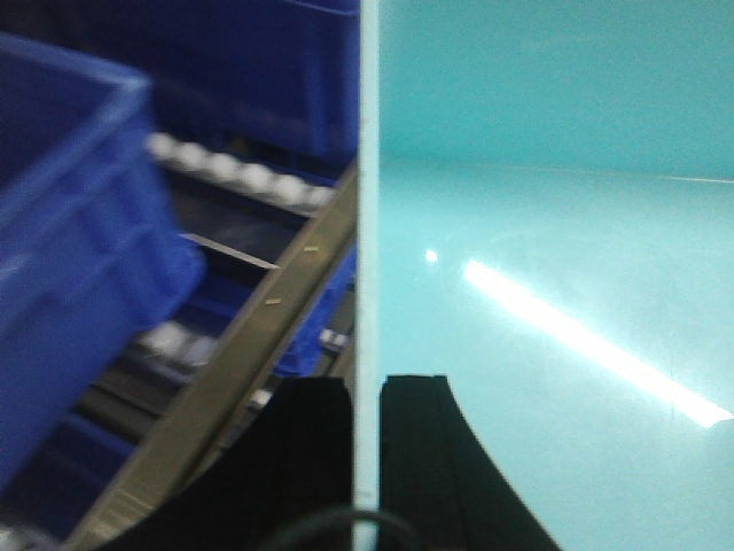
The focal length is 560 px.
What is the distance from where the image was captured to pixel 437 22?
21.5 cm

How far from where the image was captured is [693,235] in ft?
0.749

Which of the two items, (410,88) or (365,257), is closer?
(365,257)

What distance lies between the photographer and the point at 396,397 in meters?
0.099

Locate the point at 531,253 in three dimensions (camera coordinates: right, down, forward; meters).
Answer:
(0.070, 0.001, 0.222)

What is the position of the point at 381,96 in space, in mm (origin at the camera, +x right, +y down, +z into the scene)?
(11, -62, 228)

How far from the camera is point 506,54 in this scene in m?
0.220

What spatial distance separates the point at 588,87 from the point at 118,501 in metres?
0.319

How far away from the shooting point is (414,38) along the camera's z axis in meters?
0.218

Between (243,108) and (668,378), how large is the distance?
44.9cm

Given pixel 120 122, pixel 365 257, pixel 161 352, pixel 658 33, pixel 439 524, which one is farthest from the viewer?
pixel 161 352

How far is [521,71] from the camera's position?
222 millimetres

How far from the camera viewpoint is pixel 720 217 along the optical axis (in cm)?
23.2

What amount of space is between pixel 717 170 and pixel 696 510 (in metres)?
0.134

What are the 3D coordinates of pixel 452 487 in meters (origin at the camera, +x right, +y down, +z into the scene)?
(0.014, 0.032, 0.078)

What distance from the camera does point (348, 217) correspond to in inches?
18.68

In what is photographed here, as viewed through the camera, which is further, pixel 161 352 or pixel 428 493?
pixel 161 352

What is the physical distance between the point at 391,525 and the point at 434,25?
0.189 m

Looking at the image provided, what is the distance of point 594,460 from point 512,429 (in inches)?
1.14

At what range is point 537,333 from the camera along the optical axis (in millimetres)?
212

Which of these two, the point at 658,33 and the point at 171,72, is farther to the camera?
the point at 171,72

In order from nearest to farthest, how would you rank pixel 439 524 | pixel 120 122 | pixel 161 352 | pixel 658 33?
pixel 439 524 < pixel 658 33 < pixel 120 122 < pixel 161 352

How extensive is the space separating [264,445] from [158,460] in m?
0.288
